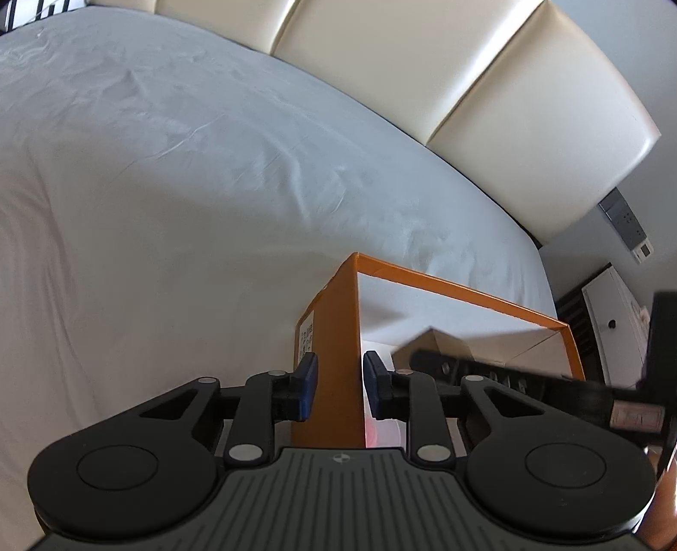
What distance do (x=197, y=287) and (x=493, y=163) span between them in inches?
28.82

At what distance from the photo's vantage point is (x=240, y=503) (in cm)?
4.3

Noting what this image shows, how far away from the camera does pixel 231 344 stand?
0.826 feet

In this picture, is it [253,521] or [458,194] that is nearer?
[253,521]

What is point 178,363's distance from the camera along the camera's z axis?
0.220 meters

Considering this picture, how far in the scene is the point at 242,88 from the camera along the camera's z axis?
0.521 meters

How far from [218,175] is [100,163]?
6.06 inches

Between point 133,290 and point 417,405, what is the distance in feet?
0.813

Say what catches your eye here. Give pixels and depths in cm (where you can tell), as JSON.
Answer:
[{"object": "tan box", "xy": [429, 339]}, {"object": "bed sheet", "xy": [189, 189], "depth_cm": 32.5}, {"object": "white cabinet", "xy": [618, 318]}]

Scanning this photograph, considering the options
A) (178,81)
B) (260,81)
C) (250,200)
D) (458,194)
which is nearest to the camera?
(250,200)

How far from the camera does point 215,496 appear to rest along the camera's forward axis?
45mm

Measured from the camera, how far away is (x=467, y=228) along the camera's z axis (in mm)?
585

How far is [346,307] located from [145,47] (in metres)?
0.747

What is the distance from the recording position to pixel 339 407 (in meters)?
0.162

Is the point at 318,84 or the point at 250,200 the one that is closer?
the point at 250,200

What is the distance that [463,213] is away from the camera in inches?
24.28

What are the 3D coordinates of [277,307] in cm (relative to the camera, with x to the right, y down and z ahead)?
(-5.7, 3.0, 29.4)

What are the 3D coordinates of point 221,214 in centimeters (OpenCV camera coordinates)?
(-12.6, -6.6, 32.7)
